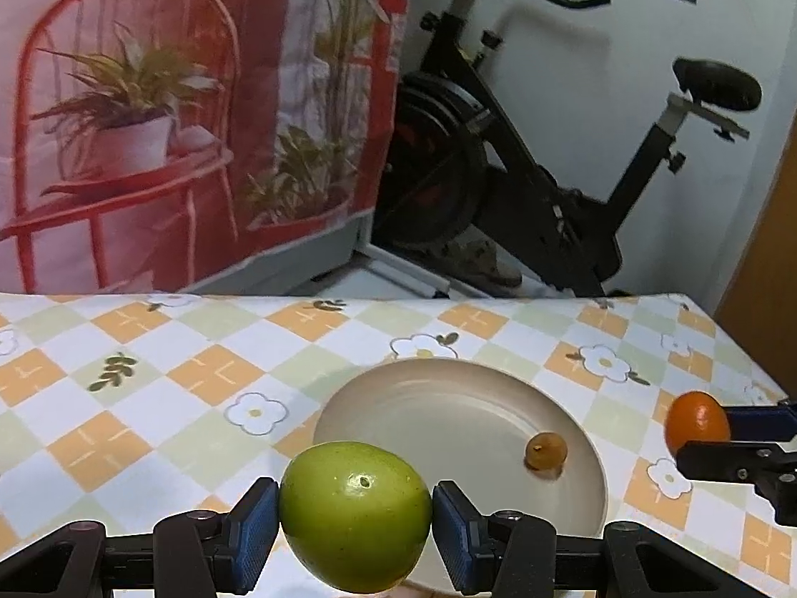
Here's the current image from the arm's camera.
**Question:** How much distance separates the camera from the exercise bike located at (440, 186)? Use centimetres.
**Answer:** 135.5

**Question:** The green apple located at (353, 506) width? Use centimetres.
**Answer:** 4.3

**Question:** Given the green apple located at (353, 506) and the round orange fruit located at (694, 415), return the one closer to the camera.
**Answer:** green apple

